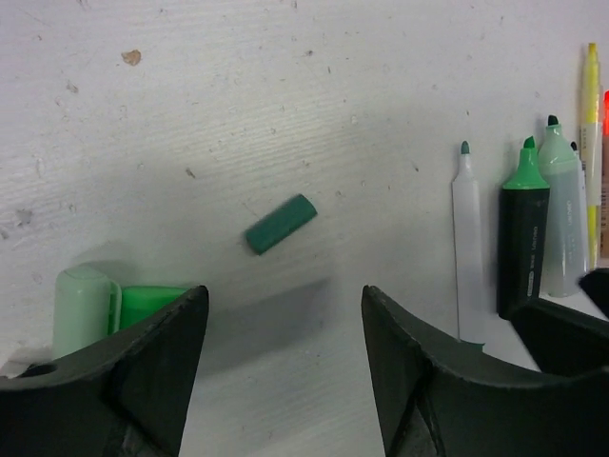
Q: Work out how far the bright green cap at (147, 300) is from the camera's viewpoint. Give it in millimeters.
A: 137 mm
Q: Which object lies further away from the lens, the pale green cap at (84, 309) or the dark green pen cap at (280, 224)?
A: the dark green pen cap
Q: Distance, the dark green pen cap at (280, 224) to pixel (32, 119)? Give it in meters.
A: 0.098 m
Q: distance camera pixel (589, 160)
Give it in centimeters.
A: 21.6 cm
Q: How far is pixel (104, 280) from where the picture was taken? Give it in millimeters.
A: 128 mm
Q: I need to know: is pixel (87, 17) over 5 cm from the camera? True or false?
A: true
